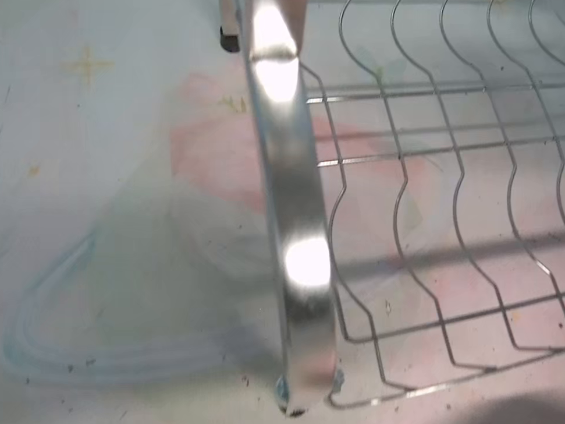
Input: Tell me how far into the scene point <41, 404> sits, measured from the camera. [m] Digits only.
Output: 0.200
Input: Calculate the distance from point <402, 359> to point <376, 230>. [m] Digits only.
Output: 0.075
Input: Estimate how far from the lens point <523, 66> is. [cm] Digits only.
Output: 30.3
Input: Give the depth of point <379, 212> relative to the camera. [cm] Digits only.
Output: 24.7
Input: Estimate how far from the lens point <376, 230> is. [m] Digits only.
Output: 0.242
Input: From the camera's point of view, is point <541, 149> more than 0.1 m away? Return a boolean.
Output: True
